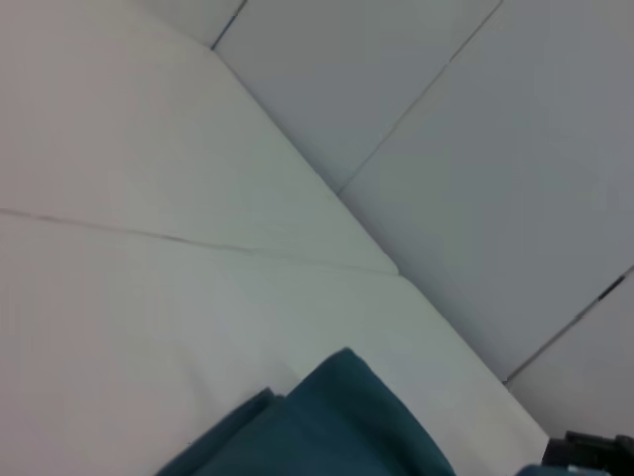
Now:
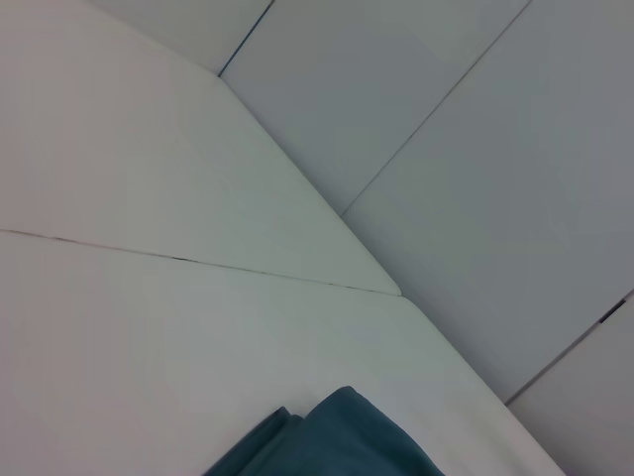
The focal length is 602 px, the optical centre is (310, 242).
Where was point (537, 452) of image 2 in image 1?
[534, 430]
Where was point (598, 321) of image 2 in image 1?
[597, 298]
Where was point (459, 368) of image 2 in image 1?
[455, 346]
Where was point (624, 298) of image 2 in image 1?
[624, 275]
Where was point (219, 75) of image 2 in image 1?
[212, 48]
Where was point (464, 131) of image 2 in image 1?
[462, 104]
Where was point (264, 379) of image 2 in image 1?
[248, 359]
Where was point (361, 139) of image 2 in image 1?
[357, 114]
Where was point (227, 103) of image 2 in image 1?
[220, 78]
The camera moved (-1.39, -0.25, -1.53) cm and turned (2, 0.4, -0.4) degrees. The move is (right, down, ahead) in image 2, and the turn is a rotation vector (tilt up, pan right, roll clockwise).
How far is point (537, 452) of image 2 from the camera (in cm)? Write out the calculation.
Same point in image 1: (534, 430)
Lens distortion: small
Corrected for the turn = (534, 430) rotated by (-2, -0.4, 0.4) degrees = (530, 454)
Shift in x = 530 - 537 = -7 px, too small to triangulate
Depth ≈ 74.7 cm
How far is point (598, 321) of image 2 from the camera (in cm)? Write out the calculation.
Same point in image 1: (597, 298)
Lens distortion: small
Corrected for the turn = (597, 298) rotated by (-2, -0.4, 0.4) degrees = (592, 321)
Shift in x = 592 - 598 = -6 px, too small to triangulate
Depth ≈ 79.1 cm
